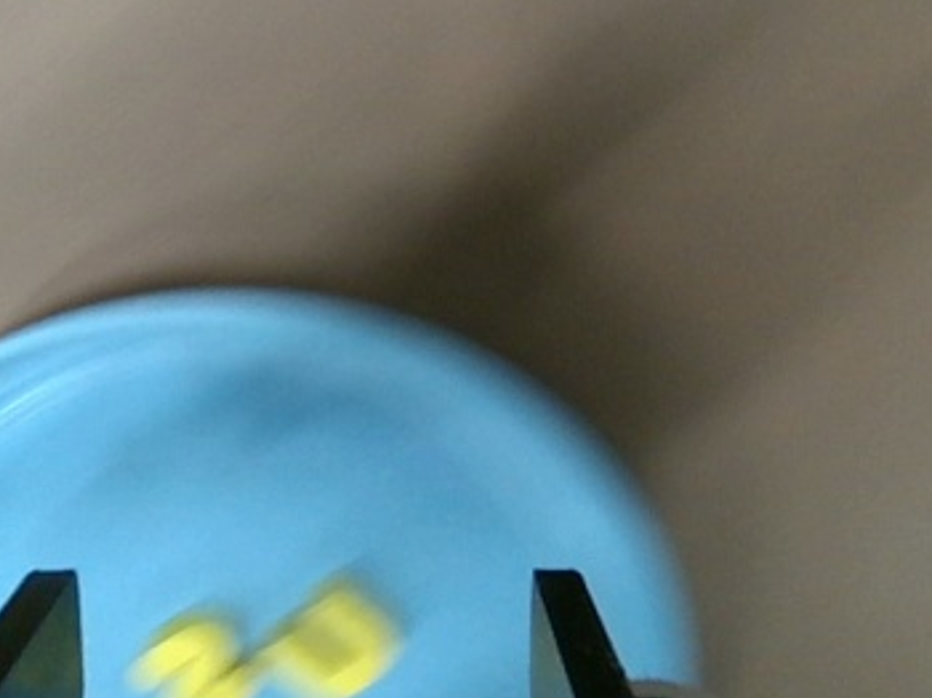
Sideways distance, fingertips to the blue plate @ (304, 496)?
4 mm left
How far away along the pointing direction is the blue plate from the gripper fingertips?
about 59 mm
